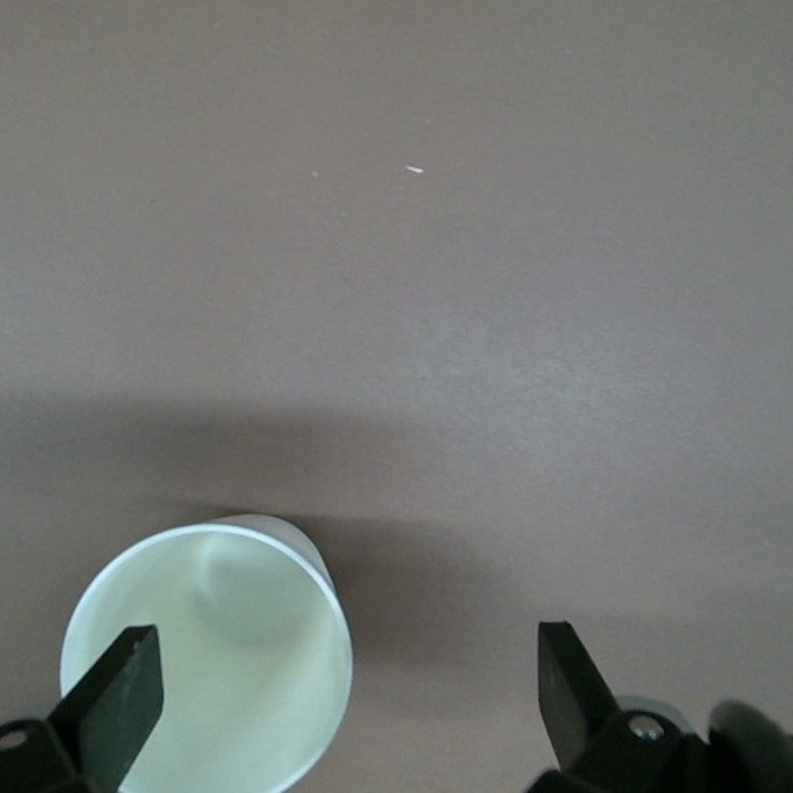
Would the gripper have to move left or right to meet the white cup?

Easy: left.

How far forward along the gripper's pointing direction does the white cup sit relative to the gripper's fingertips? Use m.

0.079 m forward.

